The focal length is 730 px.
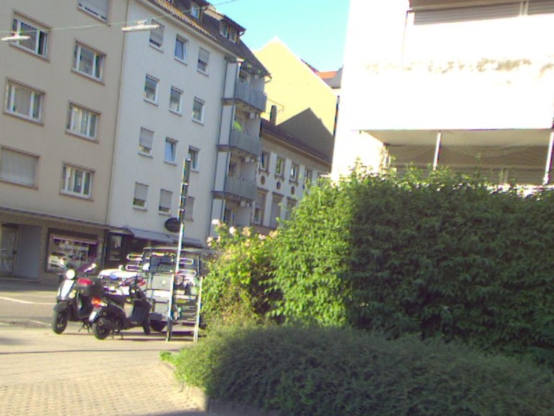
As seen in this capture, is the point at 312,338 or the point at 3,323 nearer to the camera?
the point at 312,338

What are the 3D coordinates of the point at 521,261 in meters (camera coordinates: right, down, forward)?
(2.75, 0.59, 8.38)

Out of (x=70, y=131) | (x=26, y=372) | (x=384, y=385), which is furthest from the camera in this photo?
(x=70, y=131)

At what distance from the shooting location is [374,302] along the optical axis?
8.94 m

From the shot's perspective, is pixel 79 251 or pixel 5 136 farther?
pixel 79 251

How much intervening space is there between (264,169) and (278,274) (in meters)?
41.4

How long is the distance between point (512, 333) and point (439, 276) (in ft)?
3.39

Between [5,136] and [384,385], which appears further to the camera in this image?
[5,136]

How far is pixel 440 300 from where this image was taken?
877 cm

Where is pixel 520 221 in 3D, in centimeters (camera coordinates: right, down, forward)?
(278, 17, 855)

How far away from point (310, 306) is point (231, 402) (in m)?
2.86

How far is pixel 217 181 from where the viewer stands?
148 feet

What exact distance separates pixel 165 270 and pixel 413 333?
764cm

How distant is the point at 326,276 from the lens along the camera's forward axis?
29.6ft

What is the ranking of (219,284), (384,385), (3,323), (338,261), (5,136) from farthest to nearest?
(5,136), (3,323), (219,284), (338,261), (384,385)

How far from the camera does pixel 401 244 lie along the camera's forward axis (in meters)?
8.88

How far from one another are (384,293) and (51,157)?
27463 millimetres

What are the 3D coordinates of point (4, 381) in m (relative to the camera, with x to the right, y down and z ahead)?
(-3.01, 1.83, 7.72)

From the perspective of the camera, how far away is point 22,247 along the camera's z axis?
109ft

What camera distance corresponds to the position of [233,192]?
4504cm

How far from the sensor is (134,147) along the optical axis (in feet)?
127

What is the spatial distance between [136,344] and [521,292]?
686cm

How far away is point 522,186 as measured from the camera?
10.4m
